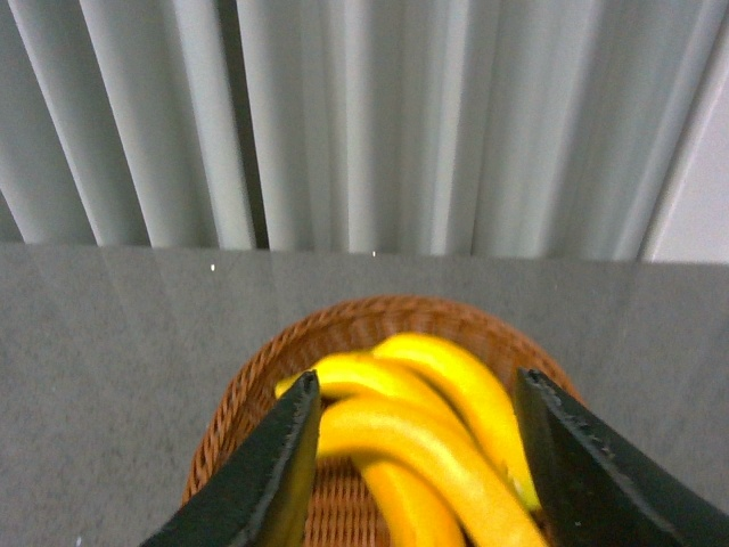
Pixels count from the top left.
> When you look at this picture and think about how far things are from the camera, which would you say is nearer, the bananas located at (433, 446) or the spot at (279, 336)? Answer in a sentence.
Measured from the camera, the closer of the bananas located at (433, 446) and the spot at (279, 336) is the bananas located at (433, 446).
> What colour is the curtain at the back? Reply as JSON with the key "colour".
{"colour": "grey"}
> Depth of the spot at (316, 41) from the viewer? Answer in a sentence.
Measured from the camera, the spot at (316, 41) is 52.1 centimetres away.
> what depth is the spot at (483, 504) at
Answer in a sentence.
The estimated depth of the spot at (483, 504) from the camera is 23.5 centimetres.
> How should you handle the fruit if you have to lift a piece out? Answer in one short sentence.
Grip one piece gently around its middle and lift it slowly so it doesn't get squashed or drag the others along.
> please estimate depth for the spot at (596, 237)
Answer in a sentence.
The spot at (596, 237) lies at roughly 62.2 centimetres from the camera.
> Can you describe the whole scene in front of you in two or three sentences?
A round, brown woven basket holding several yellow bananas sits on a dark grey speckled surface. Two dark gripper fingers reach in from the bottom of the view, on either side of the fruit. Behind the surface hangs a pale grey, pleated curtain.
